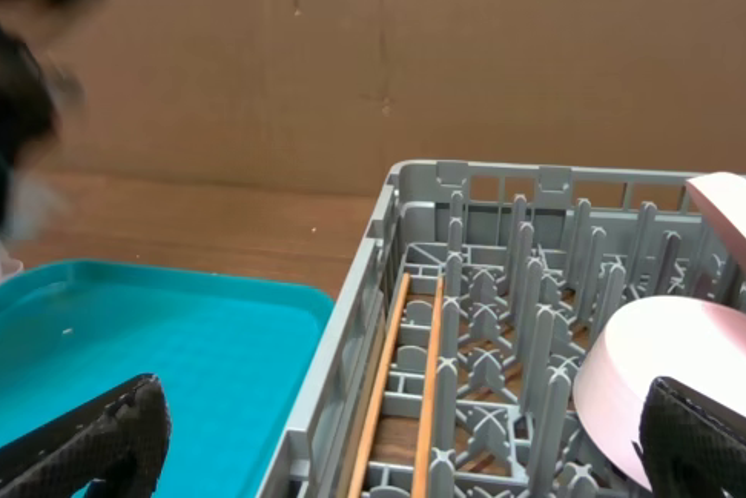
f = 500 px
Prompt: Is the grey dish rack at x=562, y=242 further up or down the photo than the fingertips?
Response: The grey dish rack at x=562, y=242 is further up in the photo.

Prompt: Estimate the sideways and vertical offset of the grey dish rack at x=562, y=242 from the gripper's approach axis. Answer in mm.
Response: In the gripper's frame, pointing the fingers straight at the grey dish rack at x=562, y=242 calls for a shift of 151 millimetres right and 147 millimetres down.

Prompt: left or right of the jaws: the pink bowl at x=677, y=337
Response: Should be right.

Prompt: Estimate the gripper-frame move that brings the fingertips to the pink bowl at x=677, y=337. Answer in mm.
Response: The fingertips will meet the pink bowl at x=677, y=337 after a gripper-frame move of 140 millimetres right, 88 millimetres down and 134 millimetres forward.

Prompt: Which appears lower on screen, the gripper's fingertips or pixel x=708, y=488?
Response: In the camera image, pixel x=708, y=488 appears lower than the gripper's fingertips.

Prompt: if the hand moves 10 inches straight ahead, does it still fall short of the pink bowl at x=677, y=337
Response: No

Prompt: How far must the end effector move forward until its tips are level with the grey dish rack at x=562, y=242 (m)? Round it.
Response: 0.36 metres ahead.

